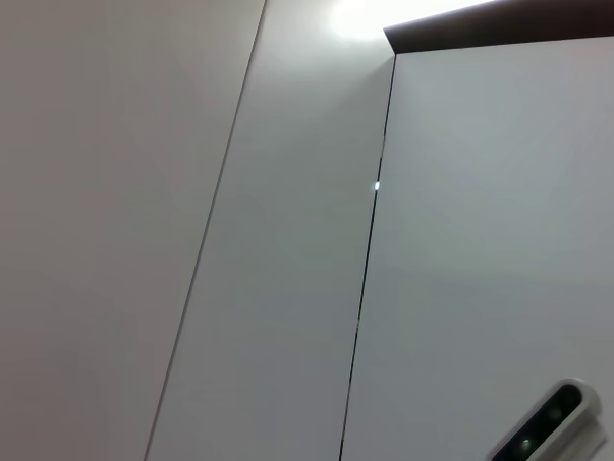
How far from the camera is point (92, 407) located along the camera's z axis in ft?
1.58

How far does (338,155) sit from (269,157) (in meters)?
0.21

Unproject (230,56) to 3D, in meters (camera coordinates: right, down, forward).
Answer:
(-0.082, -0.187, 0.667)

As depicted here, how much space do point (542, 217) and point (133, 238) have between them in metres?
0.64

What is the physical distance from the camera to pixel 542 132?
3.229ft

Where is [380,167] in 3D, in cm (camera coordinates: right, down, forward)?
(12.9, -11.2, 109.6)

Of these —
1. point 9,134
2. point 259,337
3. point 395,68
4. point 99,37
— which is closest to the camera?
point 9,134

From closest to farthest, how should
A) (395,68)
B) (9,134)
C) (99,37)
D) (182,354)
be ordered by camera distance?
(9,134) < (99,37) < (182,354) < (395,68)

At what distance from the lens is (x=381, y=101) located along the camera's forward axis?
110.2 cm

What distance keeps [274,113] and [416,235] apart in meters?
0.37

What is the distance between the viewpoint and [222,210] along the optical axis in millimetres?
649

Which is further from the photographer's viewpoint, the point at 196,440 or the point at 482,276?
the point at 482,276

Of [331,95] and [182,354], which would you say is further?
[331,95]

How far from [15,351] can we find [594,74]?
91.8 cm

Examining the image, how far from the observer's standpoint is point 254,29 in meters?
0.71

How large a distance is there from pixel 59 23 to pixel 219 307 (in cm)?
30.9

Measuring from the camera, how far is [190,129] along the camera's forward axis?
60.1 centimetres

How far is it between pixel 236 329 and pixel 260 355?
6.2 centimetres

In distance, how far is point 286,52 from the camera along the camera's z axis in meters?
0.79

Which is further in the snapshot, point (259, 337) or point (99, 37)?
point (259, 337)

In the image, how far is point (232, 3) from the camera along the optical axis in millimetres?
672

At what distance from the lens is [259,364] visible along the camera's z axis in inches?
27.96

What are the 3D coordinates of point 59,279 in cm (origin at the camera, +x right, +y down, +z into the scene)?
(-18.3, 3.6, 45.8)
